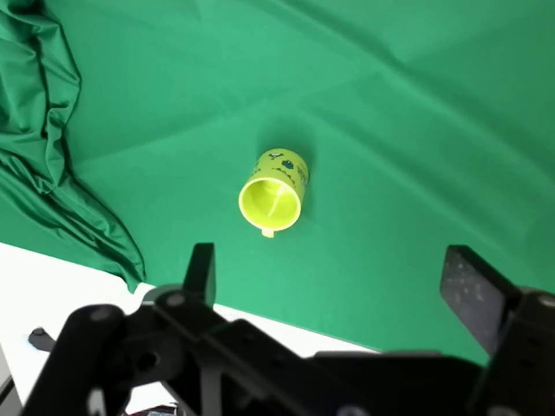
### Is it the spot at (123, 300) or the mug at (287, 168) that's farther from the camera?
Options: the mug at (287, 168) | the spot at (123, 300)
the spot at (123, 300)

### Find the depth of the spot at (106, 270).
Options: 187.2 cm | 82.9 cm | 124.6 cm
82.9 cm

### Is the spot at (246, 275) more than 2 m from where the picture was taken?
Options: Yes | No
No

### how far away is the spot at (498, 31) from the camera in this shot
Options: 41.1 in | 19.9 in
19.9 in

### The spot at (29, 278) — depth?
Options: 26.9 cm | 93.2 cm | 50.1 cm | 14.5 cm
93.2 cm

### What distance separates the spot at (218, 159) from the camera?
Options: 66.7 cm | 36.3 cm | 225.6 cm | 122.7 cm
66.7 cm

